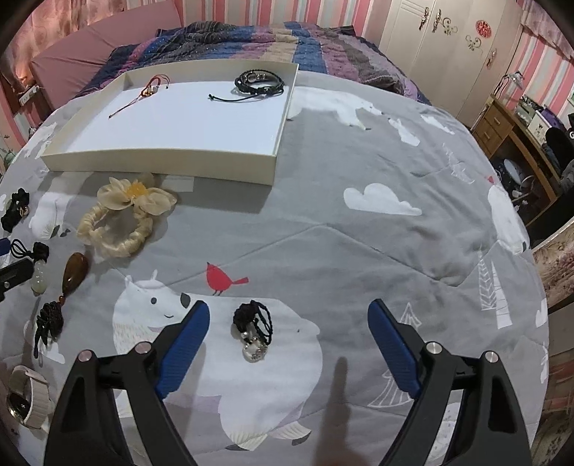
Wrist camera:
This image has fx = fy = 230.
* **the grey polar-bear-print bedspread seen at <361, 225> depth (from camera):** 18.6 cm
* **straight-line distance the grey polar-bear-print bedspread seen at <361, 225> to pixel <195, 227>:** 13.5 cm
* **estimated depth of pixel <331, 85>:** 31.8 cm
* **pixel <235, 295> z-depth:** 14.6 cm
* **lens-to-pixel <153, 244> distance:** 15.6 cm
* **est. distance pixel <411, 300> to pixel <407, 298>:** 0.4 cm
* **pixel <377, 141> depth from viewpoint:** 24.8 cm
